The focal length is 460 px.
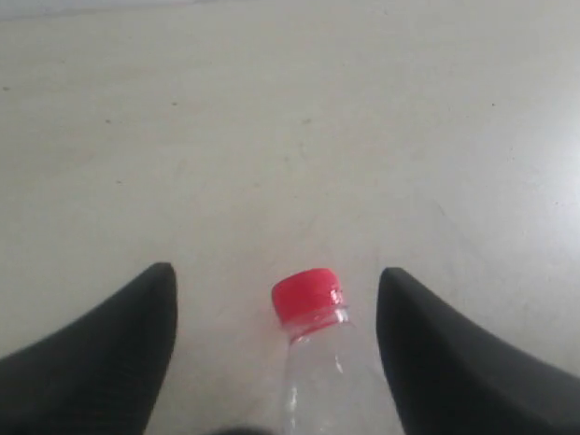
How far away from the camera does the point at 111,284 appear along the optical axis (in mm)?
219

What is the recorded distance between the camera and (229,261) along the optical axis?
0.794ft

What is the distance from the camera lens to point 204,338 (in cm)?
22.1

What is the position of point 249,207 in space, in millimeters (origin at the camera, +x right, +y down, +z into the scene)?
(-23, -6, 261)

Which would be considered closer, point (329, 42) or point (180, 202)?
point (180, 202)

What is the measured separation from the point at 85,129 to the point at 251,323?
13.9 centimetres

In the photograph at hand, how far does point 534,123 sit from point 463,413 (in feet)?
1.221

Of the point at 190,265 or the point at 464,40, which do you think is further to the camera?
the point at 464,40

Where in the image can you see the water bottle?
[309,314]

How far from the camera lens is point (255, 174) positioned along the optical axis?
0.894ft

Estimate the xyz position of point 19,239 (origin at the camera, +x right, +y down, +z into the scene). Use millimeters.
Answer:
(-125, 10, 215)

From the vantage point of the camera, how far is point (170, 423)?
20.1 centimetres

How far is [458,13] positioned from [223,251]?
33.7 centimetres

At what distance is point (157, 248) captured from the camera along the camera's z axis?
9.18 inches

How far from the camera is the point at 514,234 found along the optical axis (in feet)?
1.039

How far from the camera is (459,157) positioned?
1.101 feet

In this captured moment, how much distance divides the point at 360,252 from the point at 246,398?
10.3cm

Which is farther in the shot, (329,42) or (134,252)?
(329,42)
